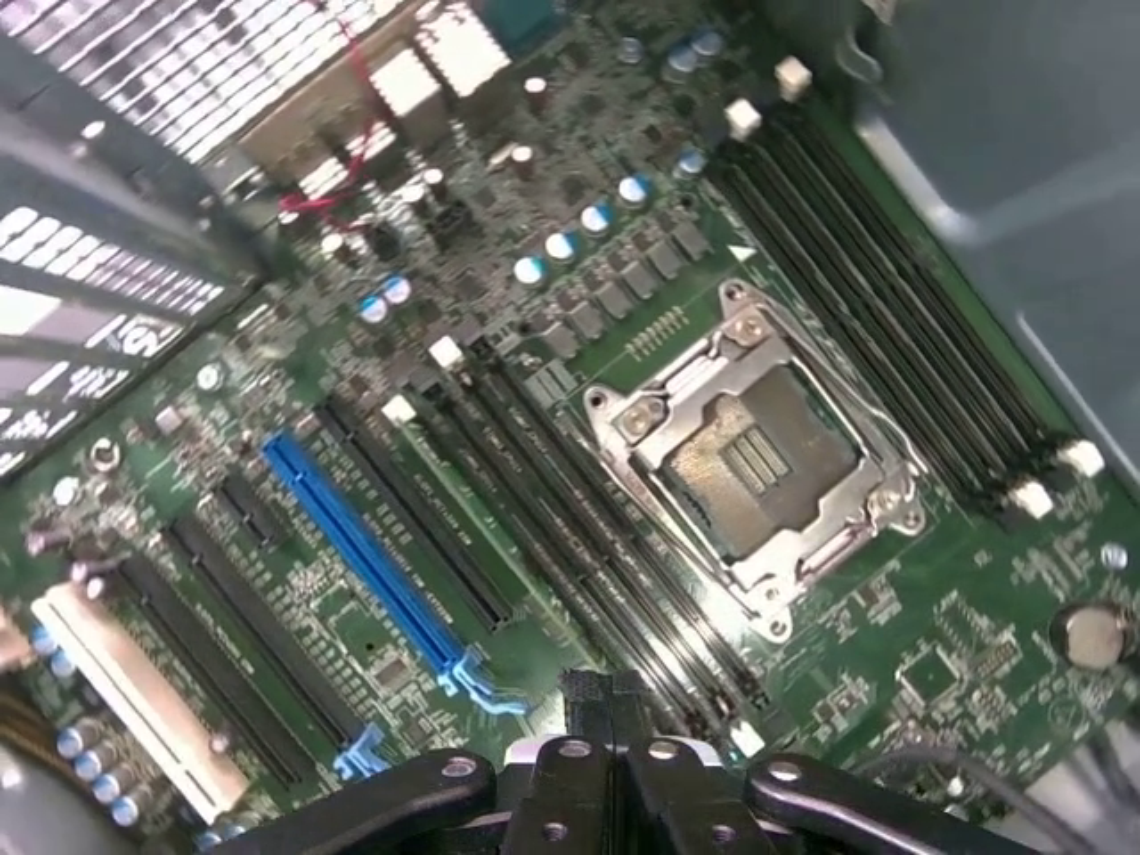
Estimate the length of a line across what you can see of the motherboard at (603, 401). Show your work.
True size: about 31.7 cm
Edge pixels: (60, 444), (1029, 369)
Size in the image = sqrt((1029 - 60)^2 + (444 - 369)^2) = 972 px
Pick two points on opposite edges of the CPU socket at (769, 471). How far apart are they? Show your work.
True size: about 8.2 cm
Edge pixels: (679, 360), (842, 560)
Size in the image = sqrt((842 - 679)^2 + (560 - 360)^2) = 258 px
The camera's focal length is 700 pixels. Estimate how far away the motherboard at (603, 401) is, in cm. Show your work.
Depth = focal length * true size / size in the image = 700 * 31.7 / 972 = 22.8 cm
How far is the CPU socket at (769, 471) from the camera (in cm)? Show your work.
Depth = focal length * true size / size in the image = 700 * 8.2 / 258 = 22.2 cm
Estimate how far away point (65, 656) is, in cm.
21.4
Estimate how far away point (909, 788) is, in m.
0.227
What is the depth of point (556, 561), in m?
0.224
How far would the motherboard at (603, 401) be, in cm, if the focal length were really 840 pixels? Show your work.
Depth = focal length * true size / size in the image = 840 * 31.7 / 972 = 27.4 cm
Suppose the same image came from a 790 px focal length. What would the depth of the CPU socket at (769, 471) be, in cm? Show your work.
Depth = focal length * true size / size in the image = 790 * 8.2 / 258 = 25.1 cm
